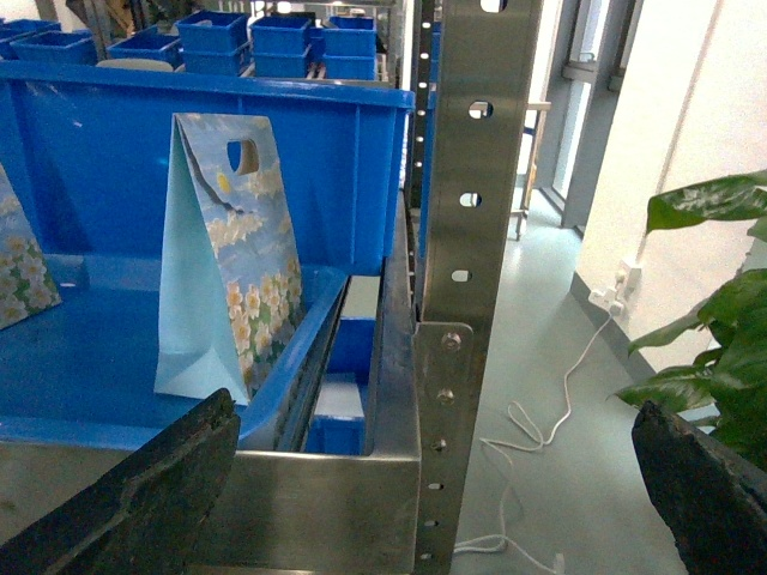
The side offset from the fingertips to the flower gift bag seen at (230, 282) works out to ten centimetres left.
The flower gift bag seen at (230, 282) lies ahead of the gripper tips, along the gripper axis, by fourteen centimetres.
